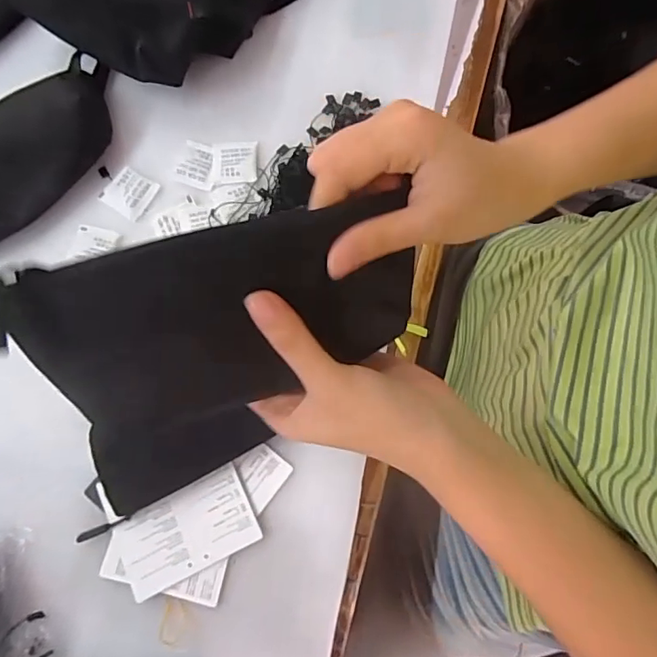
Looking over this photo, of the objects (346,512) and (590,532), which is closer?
(590,532)

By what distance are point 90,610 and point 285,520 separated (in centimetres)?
15.1

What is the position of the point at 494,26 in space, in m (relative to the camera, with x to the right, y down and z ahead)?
(0.158, -0.287, 0.459)

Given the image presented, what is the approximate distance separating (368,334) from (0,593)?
0.34m

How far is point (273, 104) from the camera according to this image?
0.45 metres

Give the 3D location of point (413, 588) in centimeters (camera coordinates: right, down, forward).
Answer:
(7.8, 23.4, 46.6)

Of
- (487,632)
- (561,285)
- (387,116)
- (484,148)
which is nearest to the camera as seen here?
(387,116)

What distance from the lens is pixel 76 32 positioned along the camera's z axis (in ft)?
1.38

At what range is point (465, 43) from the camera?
0.46 m

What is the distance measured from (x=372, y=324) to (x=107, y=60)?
1.172ft

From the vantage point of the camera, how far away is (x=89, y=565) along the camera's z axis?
0.38 m

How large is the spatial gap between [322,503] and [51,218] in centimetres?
32.9

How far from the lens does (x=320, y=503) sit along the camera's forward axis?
0.38 meters

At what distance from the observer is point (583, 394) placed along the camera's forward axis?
0.958 ft

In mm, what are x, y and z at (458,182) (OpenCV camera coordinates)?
(61, -68, 229)

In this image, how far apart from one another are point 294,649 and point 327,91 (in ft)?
1.46

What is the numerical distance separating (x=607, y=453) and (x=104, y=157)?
1.480 ft

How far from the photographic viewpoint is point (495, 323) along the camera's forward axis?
15.48 inches

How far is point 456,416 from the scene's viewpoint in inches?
10.24

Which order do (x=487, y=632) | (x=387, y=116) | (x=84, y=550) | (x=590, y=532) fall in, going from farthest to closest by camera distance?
(x=487, y=632)
(x=84, y=550)
(x=590, y=532)
(x=387, y=116)

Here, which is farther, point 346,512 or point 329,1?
point 329,1

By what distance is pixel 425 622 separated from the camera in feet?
1.53

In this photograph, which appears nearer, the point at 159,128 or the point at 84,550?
the point at 84,550
